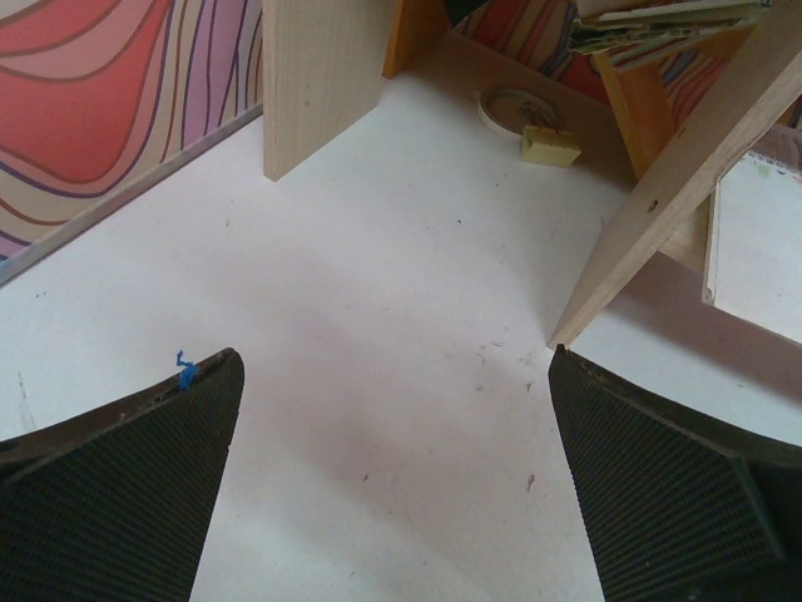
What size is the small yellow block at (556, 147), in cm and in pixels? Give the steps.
Physical size ≈ 5.6 cm
Edges: (522, 142), (580, 151)
Apparent size = √((580 - 522)² + (151 - 142)²) = 59 px
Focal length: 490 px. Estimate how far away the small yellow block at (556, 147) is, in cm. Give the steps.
Depth = focal length · physical size / apparent size = 490 · 5.6 / 59 = 46.5 cm
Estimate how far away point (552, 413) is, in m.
0.317
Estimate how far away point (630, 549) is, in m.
0.097
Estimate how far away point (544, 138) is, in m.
0.462
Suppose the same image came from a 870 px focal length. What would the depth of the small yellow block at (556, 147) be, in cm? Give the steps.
Depth = focal length · physical size / apparent size = 870 · 5.6 / 59 = 82.6 cm
